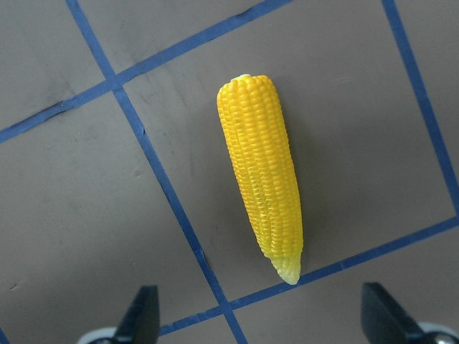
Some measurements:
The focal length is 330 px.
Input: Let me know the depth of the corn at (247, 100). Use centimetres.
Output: 24.6 cm
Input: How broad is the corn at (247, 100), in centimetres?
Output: 4.6 cm
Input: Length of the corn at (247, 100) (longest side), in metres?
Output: 0.184 m
